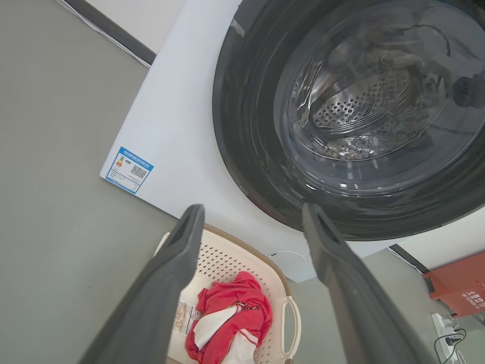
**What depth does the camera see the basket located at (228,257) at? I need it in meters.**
around 0.566 m

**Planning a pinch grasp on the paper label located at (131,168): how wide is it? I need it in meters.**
around 0.078 m

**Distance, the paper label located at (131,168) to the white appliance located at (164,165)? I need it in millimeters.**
around 87 mm

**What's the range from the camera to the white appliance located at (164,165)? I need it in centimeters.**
around 54.5 cm

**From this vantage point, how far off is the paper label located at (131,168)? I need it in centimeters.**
around 56.5 cm

